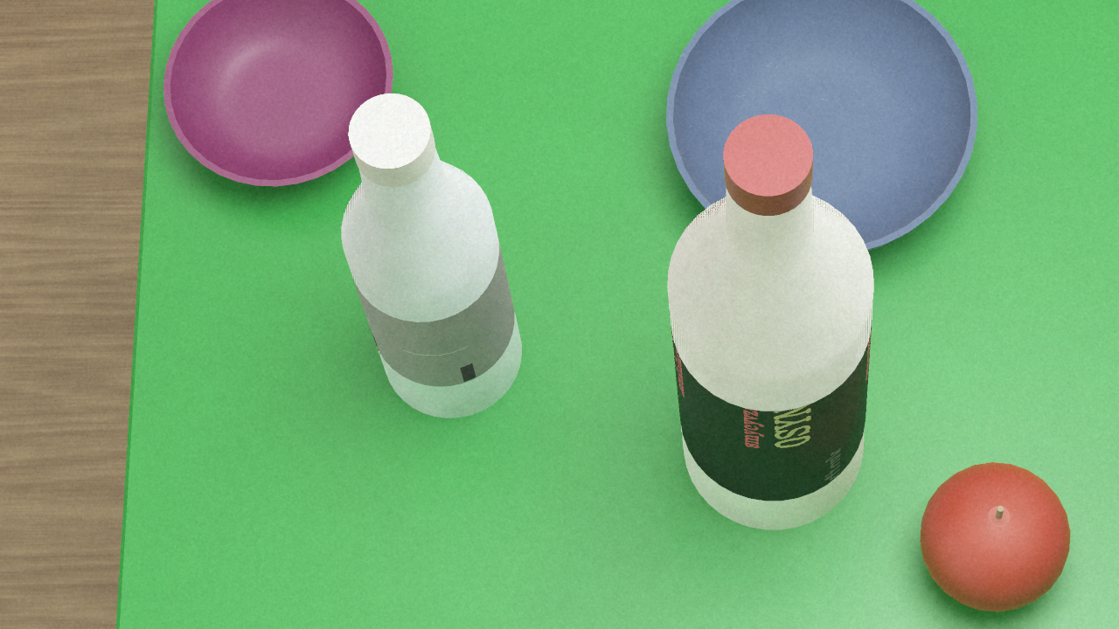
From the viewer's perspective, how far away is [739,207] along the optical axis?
42.73 inches

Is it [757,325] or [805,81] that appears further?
[805,81]

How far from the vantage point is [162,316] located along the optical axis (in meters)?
1.389

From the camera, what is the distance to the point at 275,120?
4.642ft

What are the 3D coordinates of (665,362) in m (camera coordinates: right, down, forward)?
(0.045, 0.021, 1.366)

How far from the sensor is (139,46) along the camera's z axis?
95.14 inches

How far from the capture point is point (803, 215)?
43.10 inches

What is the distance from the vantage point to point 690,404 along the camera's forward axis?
1242 mm

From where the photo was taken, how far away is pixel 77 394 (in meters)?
2.318

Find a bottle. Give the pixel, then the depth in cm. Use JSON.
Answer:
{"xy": [771, 336], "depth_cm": 114.7}

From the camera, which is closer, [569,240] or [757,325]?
[757,325]

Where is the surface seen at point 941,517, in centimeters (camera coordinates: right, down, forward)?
(15.4, 8.2, 128.3)

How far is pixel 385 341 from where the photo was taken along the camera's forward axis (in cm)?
129.7

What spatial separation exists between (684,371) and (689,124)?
201 millimetres

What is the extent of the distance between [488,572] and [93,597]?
0.976m

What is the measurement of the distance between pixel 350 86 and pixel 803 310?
0.345m

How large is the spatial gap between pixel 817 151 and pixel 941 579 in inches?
8.27

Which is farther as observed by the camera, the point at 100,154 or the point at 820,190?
the point at 100,154
